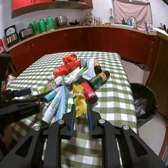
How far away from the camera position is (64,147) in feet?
0.31

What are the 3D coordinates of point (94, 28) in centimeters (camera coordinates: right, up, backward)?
(26.4, 134.3, -154.5)

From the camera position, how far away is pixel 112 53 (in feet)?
1.29

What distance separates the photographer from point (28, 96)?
0.626ft

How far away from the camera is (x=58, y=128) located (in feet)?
0.21

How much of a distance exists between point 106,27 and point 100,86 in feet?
5.81

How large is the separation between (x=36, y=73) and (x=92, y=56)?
0.28 metres

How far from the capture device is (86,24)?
1836mm

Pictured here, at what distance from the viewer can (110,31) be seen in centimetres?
137.6

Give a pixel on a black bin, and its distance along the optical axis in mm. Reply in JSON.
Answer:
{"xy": [144, 98], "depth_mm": 324}

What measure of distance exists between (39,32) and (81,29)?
90.5cm

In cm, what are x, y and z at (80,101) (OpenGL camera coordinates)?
(-0.6, -2.7, -12.2)

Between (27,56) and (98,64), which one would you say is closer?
(98,64)

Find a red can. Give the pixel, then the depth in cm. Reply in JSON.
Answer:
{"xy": [89, 90], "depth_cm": 16.5}

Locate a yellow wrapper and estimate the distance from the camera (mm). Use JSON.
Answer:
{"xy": [78, 91], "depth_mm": 152}

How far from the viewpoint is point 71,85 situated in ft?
0.66

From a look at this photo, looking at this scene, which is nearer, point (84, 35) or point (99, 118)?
point (99, 118)

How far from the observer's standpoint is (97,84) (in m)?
0.19

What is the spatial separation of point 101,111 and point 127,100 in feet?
0.22

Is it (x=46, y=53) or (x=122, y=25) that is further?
(x=122, y=25)
